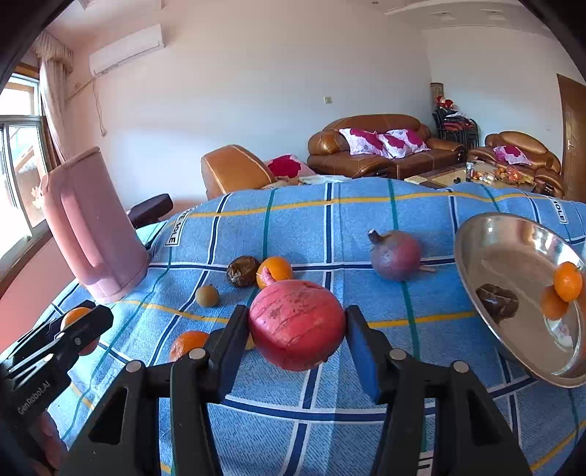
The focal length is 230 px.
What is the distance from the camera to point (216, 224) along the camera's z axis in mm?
300

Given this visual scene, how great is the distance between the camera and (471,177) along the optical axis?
121.7cm

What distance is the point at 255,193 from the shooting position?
312 millimetres

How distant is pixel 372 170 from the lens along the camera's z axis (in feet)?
5.950

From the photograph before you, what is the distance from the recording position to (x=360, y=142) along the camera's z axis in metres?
2.025

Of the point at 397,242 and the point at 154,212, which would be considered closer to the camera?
the point at 397,242

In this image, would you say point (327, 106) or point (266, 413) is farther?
point (327, 106)

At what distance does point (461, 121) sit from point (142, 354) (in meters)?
4.112

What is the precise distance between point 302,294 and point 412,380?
0.063m

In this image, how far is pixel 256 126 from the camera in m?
2.103

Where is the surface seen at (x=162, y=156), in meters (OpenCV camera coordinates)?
(-1.329, -0.958, 1.814)

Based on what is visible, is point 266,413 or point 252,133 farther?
point 252,133

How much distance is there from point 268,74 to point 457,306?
104.18 inches

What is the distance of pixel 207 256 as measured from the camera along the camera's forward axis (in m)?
0.291

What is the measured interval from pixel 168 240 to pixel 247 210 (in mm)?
141

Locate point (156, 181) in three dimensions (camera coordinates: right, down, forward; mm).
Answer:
(-1415, -719, 1896)

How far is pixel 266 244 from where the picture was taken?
0.275 meters
